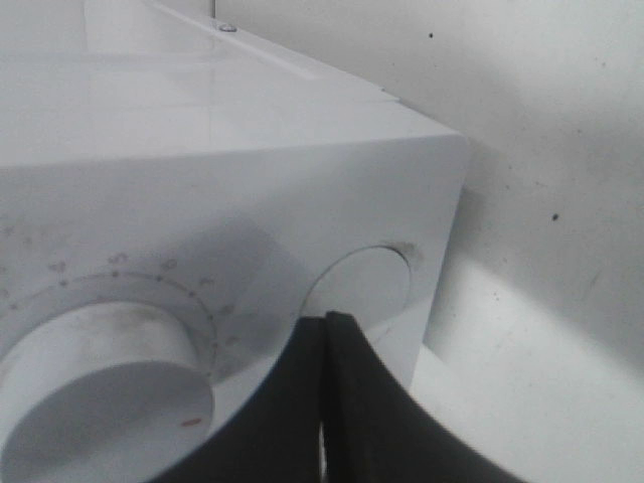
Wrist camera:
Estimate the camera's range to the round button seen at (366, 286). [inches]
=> 5.2in
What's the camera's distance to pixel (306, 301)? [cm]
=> 12.2cm
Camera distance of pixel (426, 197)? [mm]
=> 129mm
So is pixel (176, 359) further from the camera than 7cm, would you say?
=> Yes
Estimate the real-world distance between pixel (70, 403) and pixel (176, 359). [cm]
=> 1.8cm
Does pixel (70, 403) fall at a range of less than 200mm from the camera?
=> Yes
